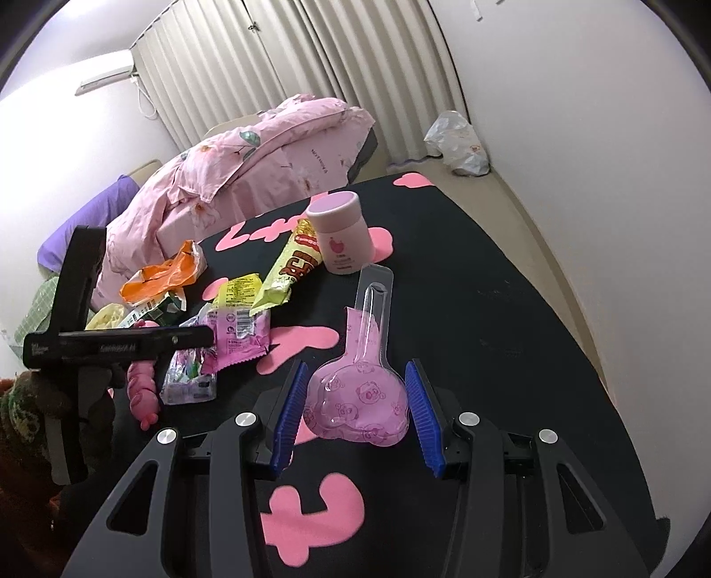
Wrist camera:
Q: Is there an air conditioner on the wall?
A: Yes, a white air conditioner is mounted high on the wall at the left.
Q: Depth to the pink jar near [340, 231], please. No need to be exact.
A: 24 cm
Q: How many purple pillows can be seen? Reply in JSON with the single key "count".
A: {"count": 1}
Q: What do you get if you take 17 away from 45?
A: Taking 17 away from 45 leaves 28.
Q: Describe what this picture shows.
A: A gripper with blue-tipped jaws is in front of a clear and pink object on a black surface with pink patches, with snack packets and a pale pink jar nearby and a bed with pink bedding behind.
